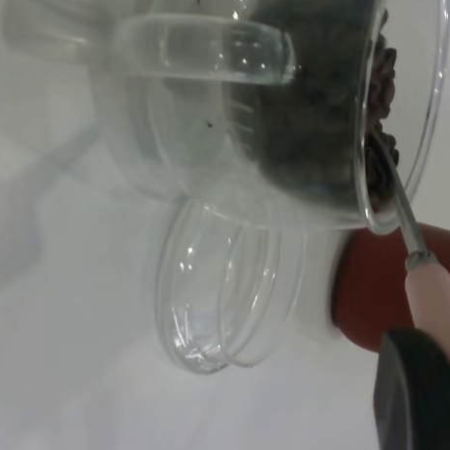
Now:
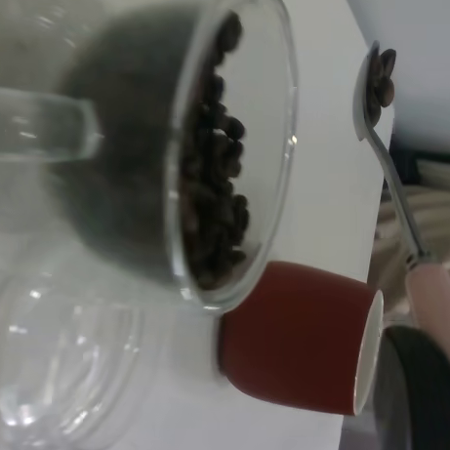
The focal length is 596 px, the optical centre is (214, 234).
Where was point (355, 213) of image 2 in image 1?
out of view
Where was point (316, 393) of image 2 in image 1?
hidden
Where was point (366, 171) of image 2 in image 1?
out of view
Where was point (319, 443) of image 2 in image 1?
hidden
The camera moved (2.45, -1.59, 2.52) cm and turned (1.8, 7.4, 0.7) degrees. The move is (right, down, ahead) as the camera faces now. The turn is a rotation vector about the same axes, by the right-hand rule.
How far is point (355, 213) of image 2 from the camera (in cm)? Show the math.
Same point in image 1: out of view, so can't triangulate
Depth ≈ 77.1 cm
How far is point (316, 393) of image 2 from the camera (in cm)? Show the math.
Same point in image 1: hidden, so can't triangulate
Depth ≈ 35.4 cm
